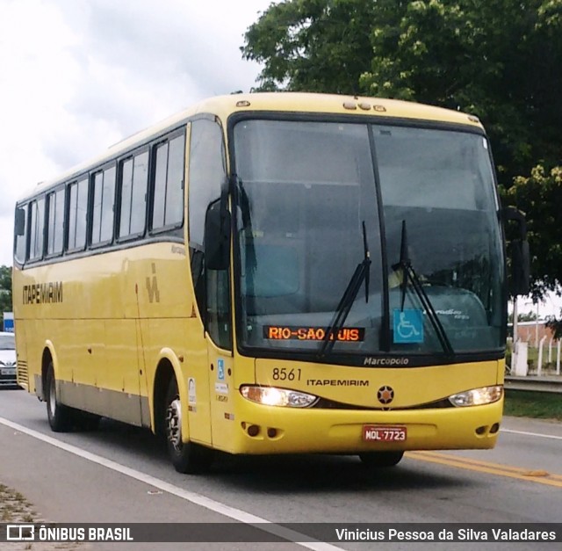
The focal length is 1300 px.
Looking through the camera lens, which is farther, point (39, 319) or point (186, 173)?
point (39, 319)

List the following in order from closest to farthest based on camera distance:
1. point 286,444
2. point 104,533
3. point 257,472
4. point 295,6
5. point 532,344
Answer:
point 104,533, point 286,444, point 257,472, point 295,6, point 532,344

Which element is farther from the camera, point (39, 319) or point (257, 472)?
point (39, 319)

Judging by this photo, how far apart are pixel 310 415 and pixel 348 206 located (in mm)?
1876

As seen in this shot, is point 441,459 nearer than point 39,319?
Yes

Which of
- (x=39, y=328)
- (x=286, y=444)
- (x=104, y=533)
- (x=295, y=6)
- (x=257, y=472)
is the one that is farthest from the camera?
(x=295, y=6)

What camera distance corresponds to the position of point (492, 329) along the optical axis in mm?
11594

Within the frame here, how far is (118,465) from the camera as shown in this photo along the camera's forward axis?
13.9 metres

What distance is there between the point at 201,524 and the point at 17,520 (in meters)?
1.41

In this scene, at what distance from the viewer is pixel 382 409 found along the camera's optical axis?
1113cm

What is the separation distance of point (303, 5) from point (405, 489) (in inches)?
778

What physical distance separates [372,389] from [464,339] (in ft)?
3.25

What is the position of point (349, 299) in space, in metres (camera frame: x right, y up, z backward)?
(0.59, -0.20, -11.08)

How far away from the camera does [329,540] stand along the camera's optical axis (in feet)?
29.1

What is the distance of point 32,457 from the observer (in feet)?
48.5

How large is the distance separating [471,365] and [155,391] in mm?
3704

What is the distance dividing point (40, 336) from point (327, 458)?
269 inches

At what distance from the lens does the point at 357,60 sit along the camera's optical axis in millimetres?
28219

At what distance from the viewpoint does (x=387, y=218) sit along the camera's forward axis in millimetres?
11414

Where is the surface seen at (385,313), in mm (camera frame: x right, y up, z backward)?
(903, -325, -11148)

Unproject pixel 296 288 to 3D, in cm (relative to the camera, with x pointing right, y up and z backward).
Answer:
(13, -11, -1105)

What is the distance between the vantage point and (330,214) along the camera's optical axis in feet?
37.2

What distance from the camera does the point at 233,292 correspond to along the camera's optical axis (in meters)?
11.1
